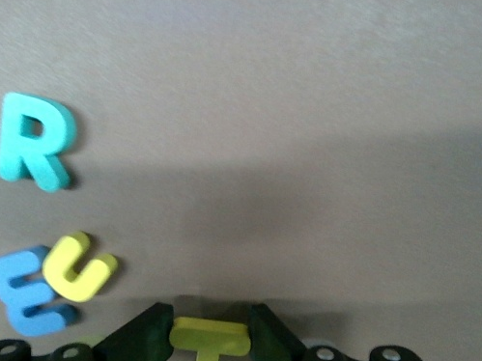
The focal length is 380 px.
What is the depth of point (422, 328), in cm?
14.6
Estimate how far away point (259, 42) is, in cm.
13.0
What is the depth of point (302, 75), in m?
0.131
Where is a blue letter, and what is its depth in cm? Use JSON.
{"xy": [26, 153], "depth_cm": 13.9}
